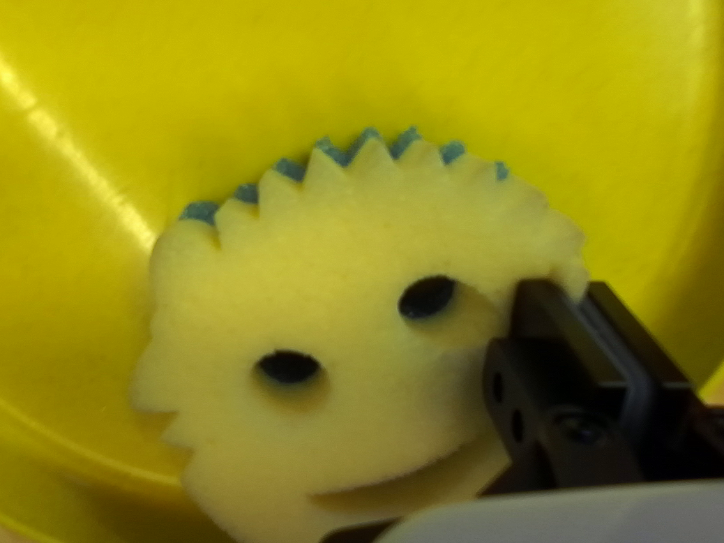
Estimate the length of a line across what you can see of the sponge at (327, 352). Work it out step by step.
True span: about 9.9 cm
Edge pixels: (162, 435), (579, 227)
Apparent span = sqrt((579 - 162)^2 + (435 - 227)^2) = 466 px
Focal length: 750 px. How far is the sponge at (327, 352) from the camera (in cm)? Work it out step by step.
Depth = focal length * true span / apparent span = 750 * 9.9 / 466 = 15.9 cm
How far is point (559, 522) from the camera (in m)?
0.077
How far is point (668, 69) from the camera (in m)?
0.170
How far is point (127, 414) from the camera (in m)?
0.206
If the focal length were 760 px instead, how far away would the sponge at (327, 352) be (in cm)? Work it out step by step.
Depth = focal length * true span / apparent span = 760 * 9.9 / 466 = 16.1 cm
